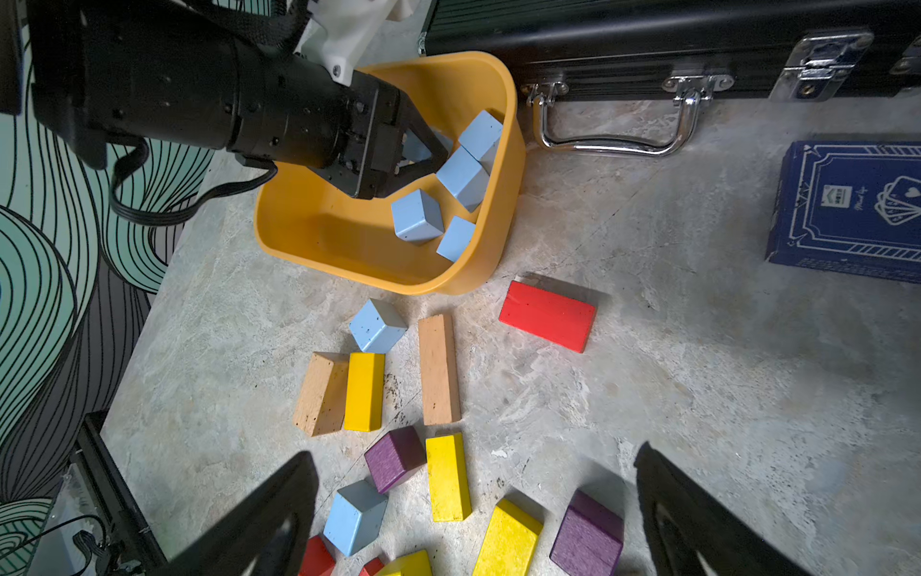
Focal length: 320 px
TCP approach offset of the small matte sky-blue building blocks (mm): 191
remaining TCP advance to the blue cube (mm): 152
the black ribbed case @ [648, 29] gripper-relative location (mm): right 99; up 126; forward 161
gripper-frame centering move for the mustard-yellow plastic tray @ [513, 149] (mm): right 28; up 67
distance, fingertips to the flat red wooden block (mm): 136
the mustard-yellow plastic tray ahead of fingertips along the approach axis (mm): 163
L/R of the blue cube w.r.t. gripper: left
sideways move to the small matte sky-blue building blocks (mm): left 5
